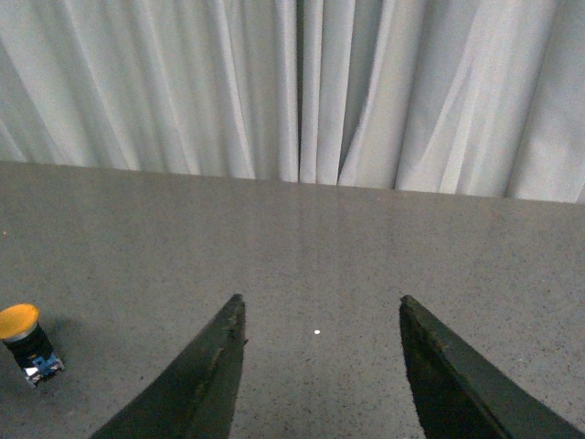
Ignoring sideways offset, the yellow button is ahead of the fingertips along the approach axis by 0.158 meters.
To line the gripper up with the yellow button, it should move 0.253 meters left and 0.162 meters down.
